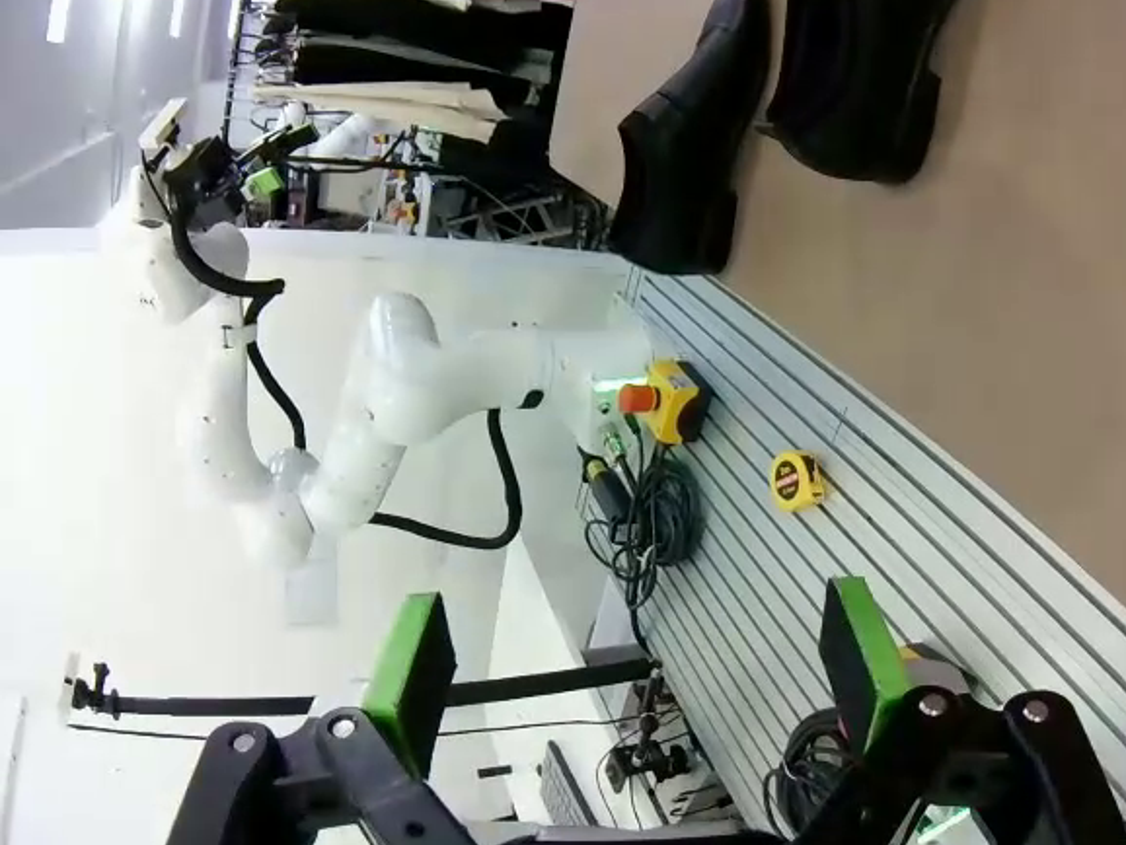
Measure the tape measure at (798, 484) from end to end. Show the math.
True size ≈ 5.8 cm
Edges: (798, 452), (798, 511)
Size in pixels = 511 - 452 = 59 px
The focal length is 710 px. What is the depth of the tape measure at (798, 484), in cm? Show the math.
Distance = focal length · true size / size in pixels = 710 · 5.8 / 59 = 69.8 cm
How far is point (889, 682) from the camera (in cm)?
9.9
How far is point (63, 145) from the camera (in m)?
2.924
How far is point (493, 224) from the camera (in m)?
3.616
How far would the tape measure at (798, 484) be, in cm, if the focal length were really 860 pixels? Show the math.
Distance = focal length · true size / size in pixels = 860 · 5.8 / 59 = 84.5 cm
